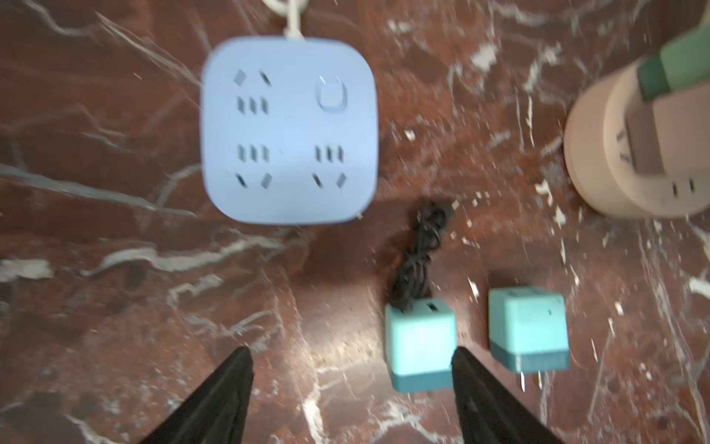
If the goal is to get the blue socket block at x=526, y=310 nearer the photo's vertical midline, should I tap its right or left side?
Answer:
right
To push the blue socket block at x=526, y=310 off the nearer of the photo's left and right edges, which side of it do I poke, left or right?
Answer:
left
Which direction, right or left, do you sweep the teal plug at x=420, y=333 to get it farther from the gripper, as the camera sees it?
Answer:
right
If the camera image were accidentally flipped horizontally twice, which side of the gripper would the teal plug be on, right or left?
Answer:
right
